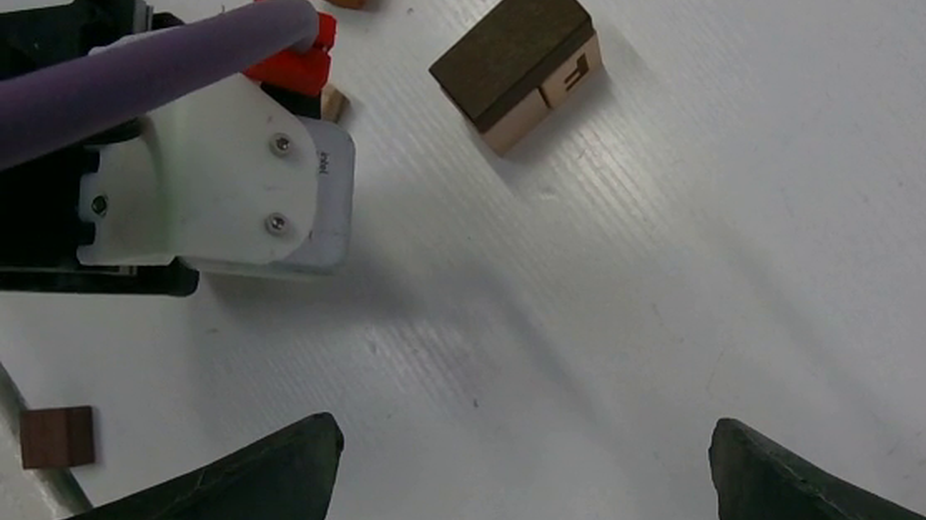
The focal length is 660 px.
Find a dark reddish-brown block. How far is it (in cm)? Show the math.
Position in the image: (57, 436)
Opposite edges: (55, 409), (59, 467)
Size in pixels = √((59 - 55)² + (467 - 409)²) = 58 px
Real size ≈ 2.9 cm
Distance from the camera = focal length · real size / size in pixels = 660 · 2.9 / 58 = 33.0 cm
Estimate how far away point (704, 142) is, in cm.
28.0
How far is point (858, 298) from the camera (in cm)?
26.9
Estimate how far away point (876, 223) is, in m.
0.27
